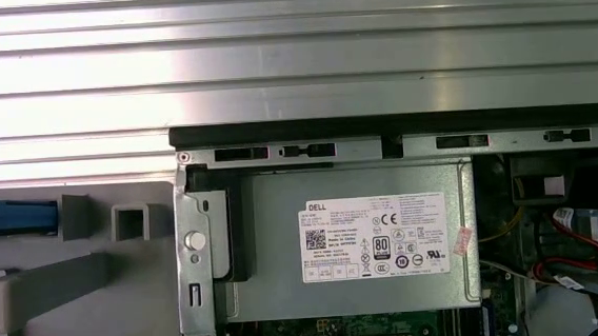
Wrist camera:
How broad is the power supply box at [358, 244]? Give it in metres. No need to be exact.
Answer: roughly 0.09 metres
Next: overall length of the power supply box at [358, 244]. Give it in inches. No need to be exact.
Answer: 5 inches.
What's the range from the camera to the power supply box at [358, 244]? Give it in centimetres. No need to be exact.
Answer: I'd estimate 22 centimetres.
